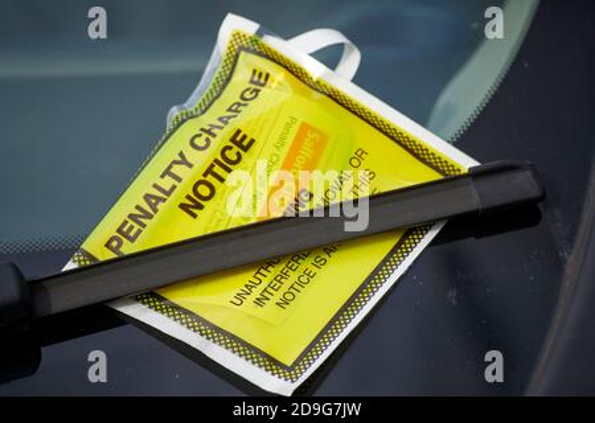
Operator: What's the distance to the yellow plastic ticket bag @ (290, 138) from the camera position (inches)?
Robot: It's roughly 27.9 inches from the lens.
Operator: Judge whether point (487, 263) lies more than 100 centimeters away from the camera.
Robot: Nope.
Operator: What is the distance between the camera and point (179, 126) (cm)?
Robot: Depth: 71.7 centimeters.
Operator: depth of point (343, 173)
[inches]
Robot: That's 27.5 inches.
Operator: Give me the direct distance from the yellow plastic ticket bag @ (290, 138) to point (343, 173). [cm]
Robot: Somewhere around 3.4 centimeters.
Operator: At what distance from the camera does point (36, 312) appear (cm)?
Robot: About 65.3 centimeters from the camera.
